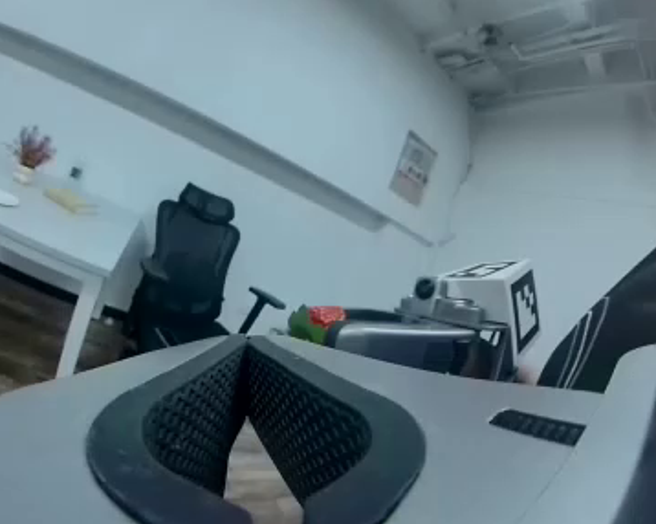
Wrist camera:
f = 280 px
the spot at pixel (x=246, y=229) z-depth: 1.8 m.
larger camera distance the spot at pixel (x=396, y=21) or the spot at pixel (x=193, y=235): The spot at pixel (x=396, y=21).
further back: the spot at pixel (x=383, y=226) or the spot at pixel (x=28, y=272): The spot at pixel (x=383, y=226).
farther from camera (the spot at pixel (x=266, y=68) vs the spot at pixel (x=35, y=341)): The spot at pixel (x=266, y=68).
Euclidean the spot at pixel (x=246, y=229)–the spot at pixel (x=193, y=235): 0.5 m.
